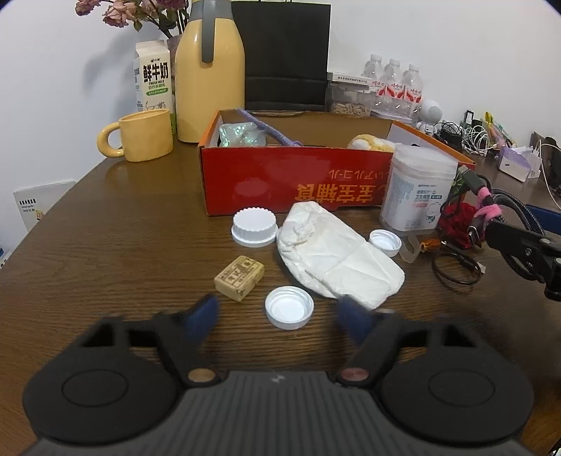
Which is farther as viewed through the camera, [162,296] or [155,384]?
[162,296]

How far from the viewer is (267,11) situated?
1.418 feet

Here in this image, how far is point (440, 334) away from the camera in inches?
2.93

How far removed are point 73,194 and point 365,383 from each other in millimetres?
414

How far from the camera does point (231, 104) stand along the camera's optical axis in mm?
441

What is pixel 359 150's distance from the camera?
8.90 inches

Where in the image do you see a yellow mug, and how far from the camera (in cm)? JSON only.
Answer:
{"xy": [140, 134], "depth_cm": 36.3}

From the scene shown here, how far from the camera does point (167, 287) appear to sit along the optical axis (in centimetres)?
17.7

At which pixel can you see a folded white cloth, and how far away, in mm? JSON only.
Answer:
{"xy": [333, 256], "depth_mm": 186}

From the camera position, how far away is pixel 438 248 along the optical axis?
21.9 centimetres

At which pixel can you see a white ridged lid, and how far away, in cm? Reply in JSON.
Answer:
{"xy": [254, 226], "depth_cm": 21.5}

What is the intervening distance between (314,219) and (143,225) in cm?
16.7

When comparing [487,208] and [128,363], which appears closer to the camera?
[128,363]

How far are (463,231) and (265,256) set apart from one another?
0.664 ft

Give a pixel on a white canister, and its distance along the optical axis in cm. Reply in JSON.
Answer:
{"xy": [417, 189], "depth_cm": 20.7}

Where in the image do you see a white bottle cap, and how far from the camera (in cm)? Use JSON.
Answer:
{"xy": [289, 307], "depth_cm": 15.8}

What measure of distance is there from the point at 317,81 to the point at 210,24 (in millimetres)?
296

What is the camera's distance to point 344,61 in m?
0.598

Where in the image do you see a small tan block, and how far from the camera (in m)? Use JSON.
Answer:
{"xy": [239, 278], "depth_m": 0.171}

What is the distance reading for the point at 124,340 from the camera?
74mm

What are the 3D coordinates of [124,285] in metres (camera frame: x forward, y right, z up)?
(0.173, -0.118, -0.039)

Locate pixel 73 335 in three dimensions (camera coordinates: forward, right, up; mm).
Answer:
(129, -142, -70)

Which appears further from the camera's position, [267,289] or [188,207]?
[188,207]
